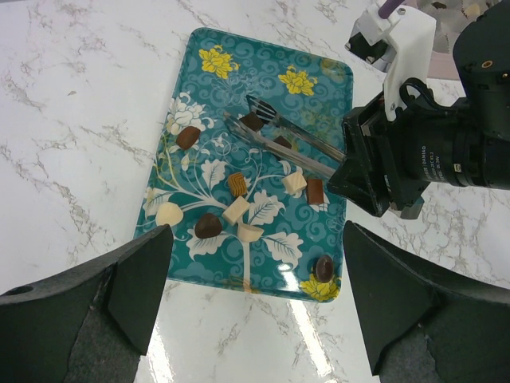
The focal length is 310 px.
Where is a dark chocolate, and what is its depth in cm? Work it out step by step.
Position in the image: (208, 227)
Opposite edges: (195, 225), (221, 225)
Span in the image = 221 − 195 = 26 px
Physical span ≈ 3.2 cm
Depth = focal length × physical span ÷ span in the image = 310 × 3.2 ÷ 26 = 38.2 cm
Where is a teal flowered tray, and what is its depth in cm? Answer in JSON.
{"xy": [227, 67], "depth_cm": 48.0}
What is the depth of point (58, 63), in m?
0.437
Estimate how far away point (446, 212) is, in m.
0.479
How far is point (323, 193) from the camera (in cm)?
44.6
